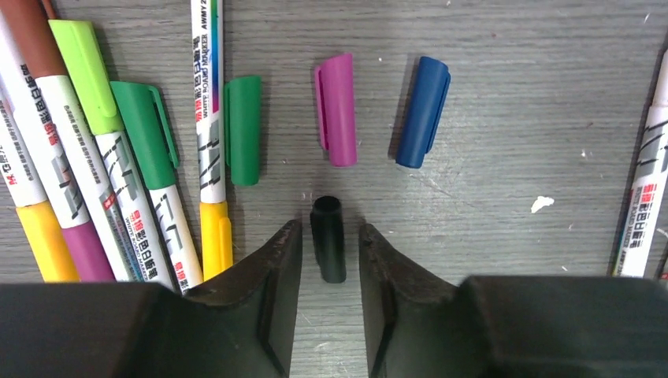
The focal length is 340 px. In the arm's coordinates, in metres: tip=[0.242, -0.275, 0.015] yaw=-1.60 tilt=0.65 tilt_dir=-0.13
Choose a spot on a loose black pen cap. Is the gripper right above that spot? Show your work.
Loose black pen cap: at (328, 240)
Where the gripper would land: (328, 231)
Gap right in the image ≈ 0.000 m
Gap up in the image ≈ -0.001 m
Image right, in the arm's axes = (cos(yaw), sin(yaw)) = (cos(-1.60), sin(-1.60)) = (-0.029, -1.000)
Image up, in the arm's axes = (-sin(yaw), cos(yaw)) = (1.000, -0.029)
Move = gap right * image right + gap up * image up = 0.000 * (-0.029, -1.000) + (-0.001) * (1.000, -0.029) = (-0.001, 0.000) m
New position = tip + move = (0.242, -0.275) + (-0.001, 0.000) = (0.241, -0.275) m
Distance to move = sqrt((-0.001)^2 + 0.000^2) = 0.001 m
Lined up (within 0.02 m)? 0.001 < 0.02, so yes
